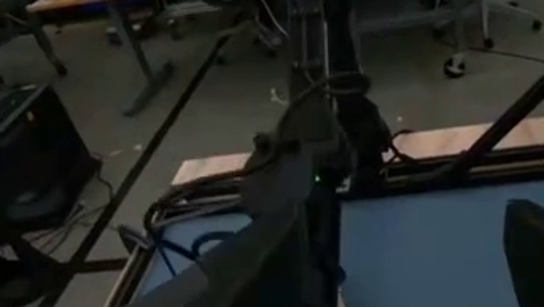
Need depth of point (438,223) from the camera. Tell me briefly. Close to 0.76 m.
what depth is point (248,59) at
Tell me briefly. That's 3.69 m.
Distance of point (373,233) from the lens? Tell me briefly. Looks like 0.79 m.
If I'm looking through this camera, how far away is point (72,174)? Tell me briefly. It's about 2.73 m away.
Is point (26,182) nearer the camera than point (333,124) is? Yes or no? No
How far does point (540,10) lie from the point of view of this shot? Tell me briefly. 3.30 m or so.
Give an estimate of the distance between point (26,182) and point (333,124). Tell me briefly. Roughly 2.32 m in a straight line.
